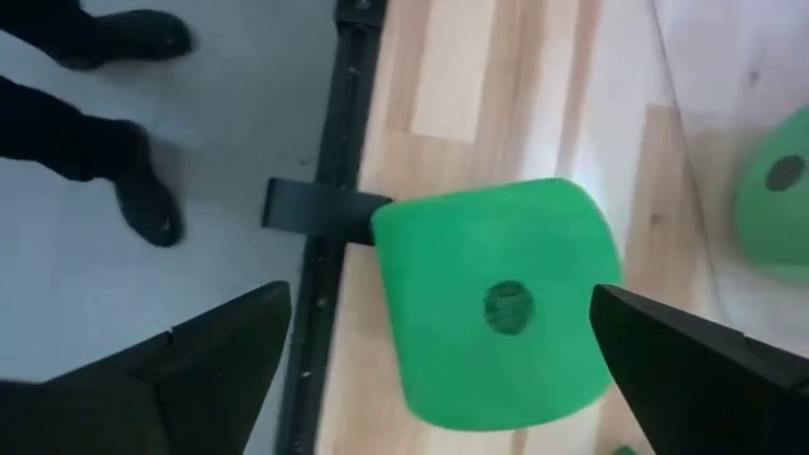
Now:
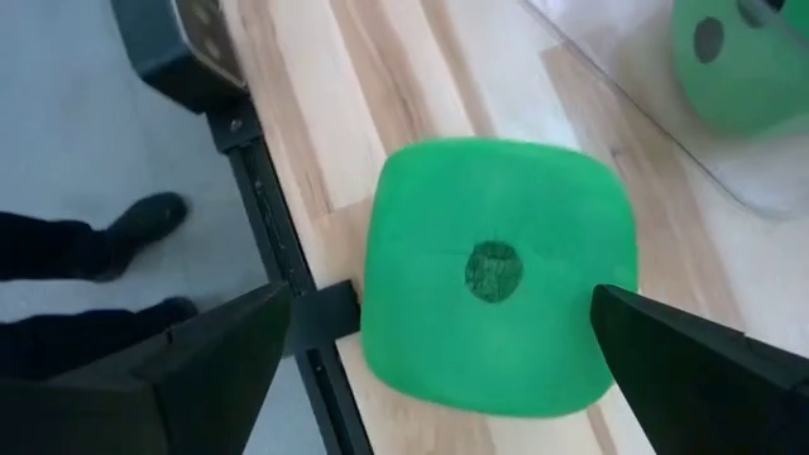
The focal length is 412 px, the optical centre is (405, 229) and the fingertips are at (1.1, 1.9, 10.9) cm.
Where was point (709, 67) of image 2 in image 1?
[771, 195]
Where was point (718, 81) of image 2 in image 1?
[768, 211]
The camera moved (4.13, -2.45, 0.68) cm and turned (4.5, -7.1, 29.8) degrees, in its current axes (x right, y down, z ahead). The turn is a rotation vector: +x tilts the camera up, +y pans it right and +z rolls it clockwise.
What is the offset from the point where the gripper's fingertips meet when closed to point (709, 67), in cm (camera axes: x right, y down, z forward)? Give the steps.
In image 1: (771, 195)
Lens distortion: small
Without the rotation = (771, 195) rotated by (-4.5, 7.1, -29.8) degrees = (795, 16)
Parallax in x = 795 - 709 = 86 px
Pixels from centre = 795 - 405 = 390 px
Depth = (focal length * move right - pixels from centre * move ahead) / parallax = (412 * 4.13 - 390 * 0.68) / 86 = (1701.56 - 265.2) / 86 = 1436.36 / 86 = 16.7 cm
Right of the camera ≈ 12.5 cm
Down from the camera ≈ -6.6 cm
From the fingertips = (right, down, depth) - fingertips = (12.5, -6.6, 16.7) - (1.1, 1.9, 10.9) = (11.4, -8.5, 5.8) cm
Between the fingers? no
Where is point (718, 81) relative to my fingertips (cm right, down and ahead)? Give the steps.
In image 1: (768, 211)
Lens distortion: small
Without the rotation = (768, 211) rotated by (-4.5, 7.1, -29.8) degrees = (802, 32)
Parallax in x = 802 - 718 = 84 px
Pixels from centre = 802 - 405 = 397 px
Depth = (focal length * move right - pixels from centre * move ahead) / parallax = (412 * 4.13 - 397 * 0.68) / 84 = (1701.56 - 269.96) / 84 = 1431.6 / 84 = 17.0 cm
Right of the camera ≈ 13.1 cm
Down from the camera ≈ -6.2 cm
From the fingertips = (right, down, depth) - fingertips = (13.1, -6.2, 17.0) - (1.1, 1.9, 10.9) = (12.0, -8.1, 6.1) cm
Between the fingers? no
